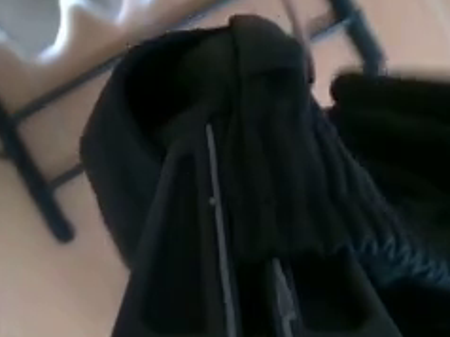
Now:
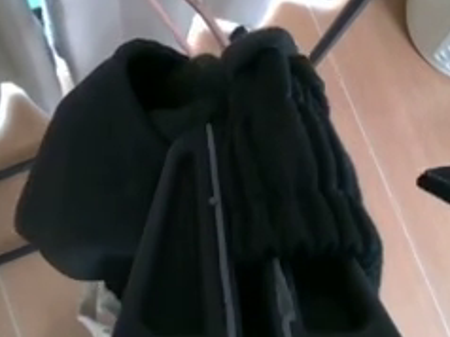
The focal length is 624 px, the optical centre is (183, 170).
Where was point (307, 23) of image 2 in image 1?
out of view
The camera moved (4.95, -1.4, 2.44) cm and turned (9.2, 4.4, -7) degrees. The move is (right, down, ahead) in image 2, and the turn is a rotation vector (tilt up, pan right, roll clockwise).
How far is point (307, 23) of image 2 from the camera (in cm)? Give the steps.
Same point in image 1: out of view, so can't triangulate
Estimated depth ≈ 140.7 cm
